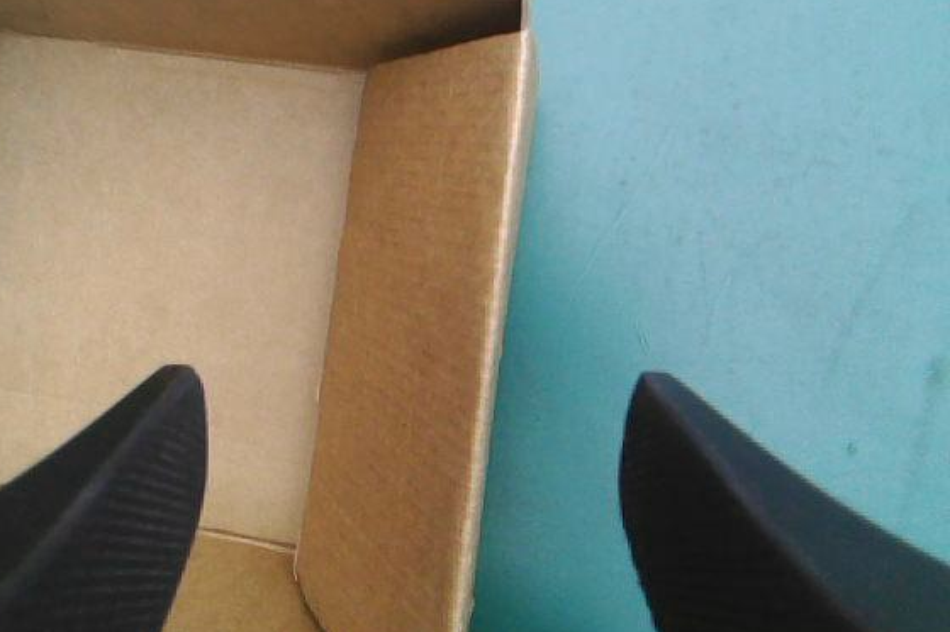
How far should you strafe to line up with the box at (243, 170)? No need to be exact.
6 cm left
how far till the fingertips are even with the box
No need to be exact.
20 cm
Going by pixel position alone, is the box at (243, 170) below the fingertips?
no
